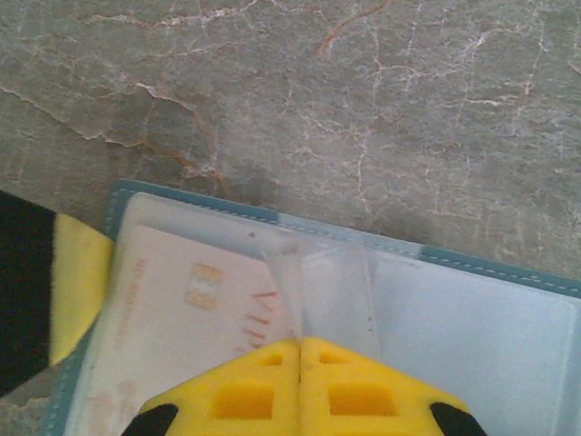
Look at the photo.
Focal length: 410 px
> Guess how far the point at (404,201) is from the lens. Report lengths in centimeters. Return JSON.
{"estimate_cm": 12.0}
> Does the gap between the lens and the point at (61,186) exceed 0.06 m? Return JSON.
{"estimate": true}
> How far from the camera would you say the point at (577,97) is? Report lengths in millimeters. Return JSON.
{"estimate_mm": 112}
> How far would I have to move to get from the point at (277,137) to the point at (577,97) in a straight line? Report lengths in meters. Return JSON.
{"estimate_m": 0.087}
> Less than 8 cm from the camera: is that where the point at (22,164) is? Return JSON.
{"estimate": false}
